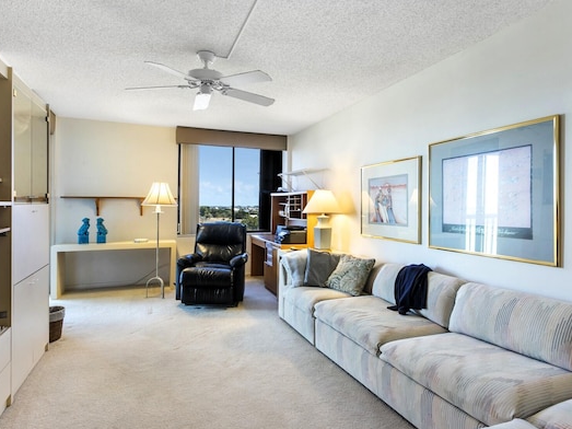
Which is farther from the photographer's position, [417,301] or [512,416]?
[417,301]

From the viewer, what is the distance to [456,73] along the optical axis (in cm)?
289

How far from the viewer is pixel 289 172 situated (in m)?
6.00

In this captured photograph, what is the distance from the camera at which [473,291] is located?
2419 millimetres

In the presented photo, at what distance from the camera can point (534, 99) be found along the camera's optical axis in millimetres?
2315

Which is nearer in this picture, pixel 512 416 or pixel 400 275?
pixel 512 416

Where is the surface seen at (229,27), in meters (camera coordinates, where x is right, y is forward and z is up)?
(-0.40, 2.50, 1.30)

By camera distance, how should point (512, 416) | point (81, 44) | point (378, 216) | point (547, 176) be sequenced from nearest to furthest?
1. point (512, 416)
2. point (547, 176)
3. point (81, 44)
4. point (378, 216)

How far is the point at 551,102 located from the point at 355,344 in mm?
2012

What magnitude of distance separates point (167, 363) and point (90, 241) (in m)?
3.26

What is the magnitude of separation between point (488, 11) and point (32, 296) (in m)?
3.73

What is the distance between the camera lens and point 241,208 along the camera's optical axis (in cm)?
649

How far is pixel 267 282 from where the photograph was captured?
542cm

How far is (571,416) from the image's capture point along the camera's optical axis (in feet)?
4.67

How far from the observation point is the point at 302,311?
3.42 m

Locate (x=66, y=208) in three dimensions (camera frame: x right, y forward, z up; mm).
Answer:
(-3260, 5281, 89)

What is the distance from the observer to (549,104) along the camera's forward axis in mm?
2225

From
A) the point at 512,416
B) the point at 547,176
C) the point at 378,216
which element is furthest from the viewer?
the point at 378,216

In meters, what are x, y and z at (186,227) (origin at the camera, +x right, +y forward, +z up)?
(-1.68, 6.04, -0.21)

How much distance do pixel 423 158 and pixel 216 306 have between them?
2958 mm

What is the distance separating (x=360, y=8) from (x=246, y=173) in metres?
4.47

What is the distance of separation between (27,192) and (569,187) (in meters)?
3.63

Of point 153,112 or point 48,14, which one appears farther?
point 153,112
